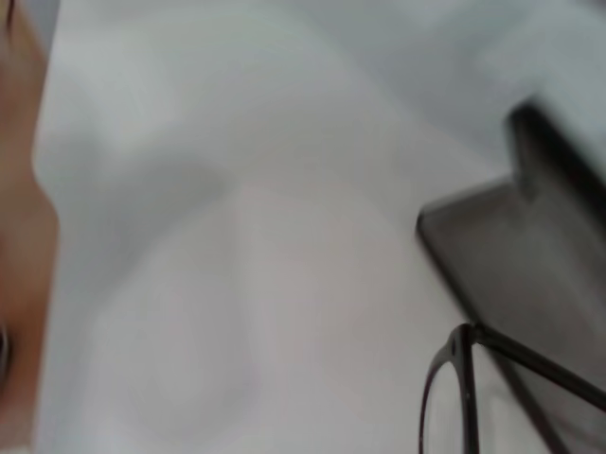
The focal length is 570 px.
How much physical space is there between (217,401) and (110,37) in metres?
0.273

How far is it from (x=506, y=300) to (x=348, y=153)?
4.99 inches

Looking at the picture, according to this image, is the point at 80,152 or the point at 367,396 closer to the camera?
the point at 367,396

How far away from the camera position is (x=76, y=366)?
0.957 ft

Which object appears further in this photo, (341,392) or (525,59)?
(525,59)

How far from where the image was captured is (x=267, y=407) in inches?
10.99

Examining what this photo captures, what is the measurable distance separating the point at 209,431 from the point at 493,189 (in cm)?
20.7

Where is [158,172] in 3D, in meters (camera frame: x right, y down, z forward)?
(-0.092, -0.034, 0.352)

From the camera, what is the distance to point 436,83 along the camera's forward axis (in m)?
0.378

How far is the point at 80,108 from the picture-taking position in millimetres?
379

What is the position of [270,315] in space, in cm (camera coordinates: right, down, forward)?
(-2.1, 4.6, 30.6)

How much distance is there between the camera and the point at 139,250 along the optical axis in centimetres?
32.6

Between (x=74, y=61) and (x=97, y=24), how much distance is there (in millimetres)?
38

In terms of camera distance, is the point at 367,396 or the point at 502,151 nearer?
the point at 367,396

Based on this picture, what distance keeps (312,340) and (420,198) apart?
0.107 meters

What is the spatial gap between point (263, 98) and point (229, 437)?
21.3 cm

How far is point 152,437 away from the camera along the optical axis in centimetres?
27.1

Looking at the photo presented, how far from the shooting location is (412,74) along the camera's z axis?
38.3 cm

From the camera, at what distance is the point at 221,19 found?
0.415m

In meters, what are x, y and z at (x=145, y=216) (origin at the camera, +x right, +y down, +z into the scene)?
(-0.096, -0.007, 0.337)

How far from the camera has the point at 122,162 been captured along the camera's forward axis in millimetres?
356
